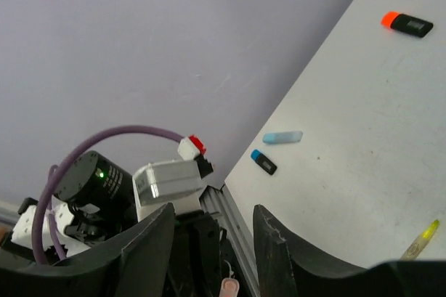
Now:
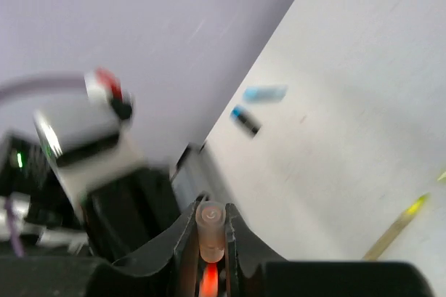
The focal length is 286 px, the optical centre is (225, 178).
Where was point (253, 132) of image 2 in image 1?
[270, 172]
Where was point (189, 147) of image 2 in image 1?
[209, 185]
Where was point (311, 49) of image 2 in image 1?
[324, 100]
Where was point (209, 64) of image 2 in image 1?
[232, 112]
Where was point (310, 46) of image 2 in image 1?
[324, 98]
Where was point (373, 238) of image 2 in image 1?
hidden
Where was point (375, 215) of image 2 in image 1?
[389, 243]
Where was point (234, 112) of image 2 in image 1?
[252, 156]
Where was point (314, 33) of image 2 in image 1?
[327, 87]
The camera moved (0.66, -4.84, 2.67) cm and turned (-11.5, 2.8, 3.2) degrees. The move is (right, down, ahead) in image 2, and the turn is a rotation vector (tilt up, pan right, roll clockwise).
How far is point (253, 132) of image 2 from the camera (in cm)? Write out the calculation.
Same point in image 1: (270, 172)
Lens distortion: small
Without the rotation = (270, 172) rotated by (11.5, -2.8, -3.2) degrees = (255, 112)
Shift in y = 112 − 132 = -20 px
Pixels from centre = 112 − 178 = -66 px
Depth = (focal length × move down − pixels from centre × move ahead) / shift = (286 × (-4.84) − (-66) × 2.67) / (-20) = (-1384.24 − (-176.22)) / (-20) = -1208.02 / (-20) = 60.4 cm
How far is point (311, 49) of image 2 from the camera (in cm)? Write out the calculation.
Same point in image 1: (324, 100)
Lens distortion: small
Without the rotation = (324, 100) rotated by (11.5, -2.8, -3.2) degrees = (309, 30)
Shift in y = 30 − 49 = -19 px
Pixels from centre = 30 − 178 = -148 px
Depth = (focal length × move down − pixels from centre × move ahead) / shift = (286 × (-4.84) − (-148) × 2.67) / (-19) = (-1384.24 − (-395.16)) / (-19) = -989.08 / (-19) = 52.1 cm
